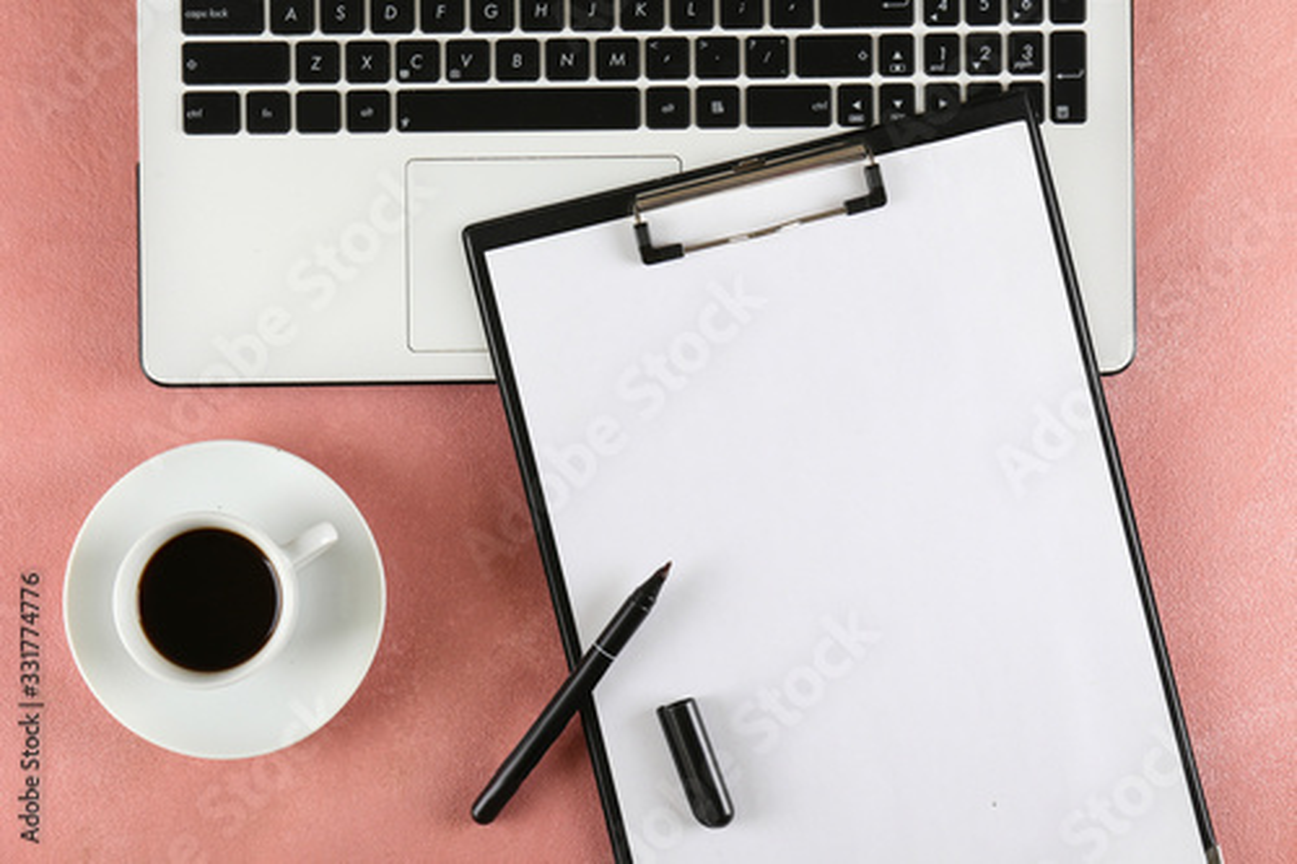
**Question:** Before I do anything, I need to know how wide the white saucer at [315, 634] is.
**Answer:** 12.0 cm

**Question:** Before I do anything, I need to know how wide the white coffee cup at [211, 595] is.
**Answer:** 6.4 cm

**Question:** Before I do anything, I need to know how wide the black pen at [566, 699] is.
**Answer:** 1.0 cm

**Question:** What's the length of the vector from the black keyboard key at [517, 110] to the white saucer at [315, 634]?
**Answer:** 21.2 cm

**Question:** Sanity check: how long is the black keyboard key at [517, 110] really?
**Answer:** 9.1 cm

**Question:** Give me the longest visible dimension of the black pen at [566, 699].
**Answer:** 12.2 cm

